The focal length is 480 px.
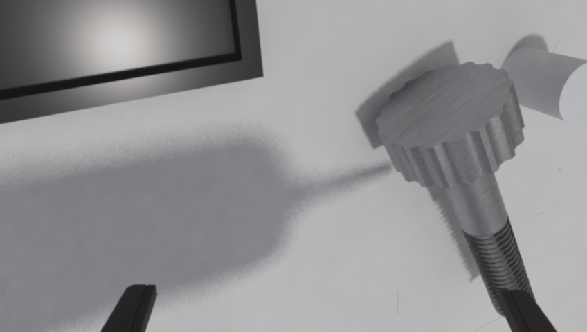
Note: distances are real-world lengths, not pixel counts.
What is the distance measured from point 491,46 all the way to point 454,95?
0.047 metres

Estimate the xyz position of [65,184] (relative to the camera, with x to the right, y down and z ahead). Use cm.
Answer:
(-7.3, 0.6, 15.3)

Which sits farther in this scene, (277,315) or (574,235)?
(574,235)

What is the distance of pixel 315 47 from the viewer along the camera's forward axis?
16.8cm

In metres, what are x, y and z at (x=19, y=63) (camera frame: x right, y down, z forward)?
(-0.076, -0.028, 0.132)

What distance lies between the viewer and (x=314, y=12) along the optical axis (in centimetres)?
16.3

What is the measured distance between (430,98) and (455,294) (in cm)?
12.9

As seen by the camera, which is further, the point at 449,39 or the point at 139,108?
the point at 449,39

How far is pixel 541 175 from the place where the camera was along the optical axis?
0.244 meters

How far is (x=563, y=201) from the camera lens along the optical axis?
0.854 feet

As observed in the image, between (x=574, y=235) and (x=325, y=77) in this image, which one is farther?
(x=574, y=235)

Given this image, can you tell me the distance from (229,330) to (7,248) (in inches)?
3.63

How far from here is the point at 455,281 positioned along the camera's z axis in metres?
0.251

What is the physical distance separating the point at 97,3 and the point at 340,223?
12.4 centimetres

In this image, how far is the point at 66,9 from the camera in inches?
5.18

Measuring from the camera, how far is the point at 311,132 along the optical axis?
181mm

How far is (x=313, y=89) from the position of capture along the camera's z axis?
174 millimetres
